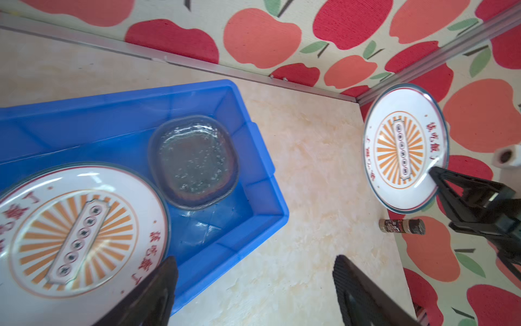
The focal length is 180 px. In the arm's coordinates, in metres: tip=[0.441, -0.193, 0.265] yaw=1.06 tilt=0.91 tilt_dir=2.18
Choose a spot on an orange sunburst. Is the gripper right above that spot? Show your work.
Orange sunburst: at (76, 231)
Spot straight below the gripper: (181, 238)
Gap right in the picture: about -0.126 m
Gap up in the picture: about 0.013 m
Picture right, in the arm's axes = (cos(yaw), sin(yaw)) = (cos(1.06), sin(1.06)) = (0.489, 0.872)
Picture up, in the arm's axes = (-sin(yaw), cos(yaw)) = (-0.872, 0.489)
Move = gap right * picture right + gap up * picture up = -0.126 * (0.489, 0.872) + 0.013 * (-0.872, 0.489) = (-0.073, -0.104) m
Target = tip + move = (0.441, -0.193) + (-0.073, -0.104) = (0.368, -0.297) m
Distance to move = sqrt((-0.073)^2 + (-0.104)^2) = 0.127 m
Lined up (within 0.02 m)? 0.127 >= 0.02, so no
